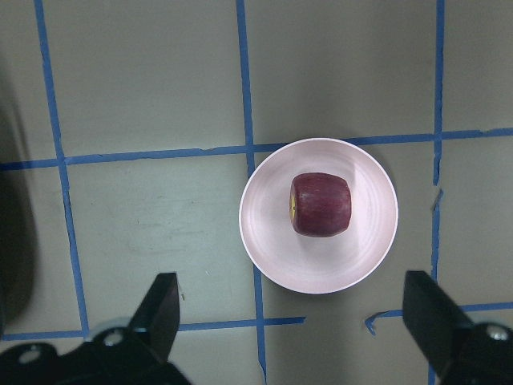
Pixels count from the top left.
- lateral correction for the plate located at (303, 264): right
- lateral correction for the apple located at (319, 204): right 1.7 in
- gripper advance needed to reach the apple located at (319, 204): 9.7 in
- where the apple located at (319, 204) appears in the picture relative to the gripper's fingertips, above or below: above
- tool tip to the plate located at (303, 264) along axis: 12.4 in
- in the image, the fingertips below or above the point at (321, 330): above
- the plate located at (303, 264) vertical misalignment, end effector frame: down 4.9 in
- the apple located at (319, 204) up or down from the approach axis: down
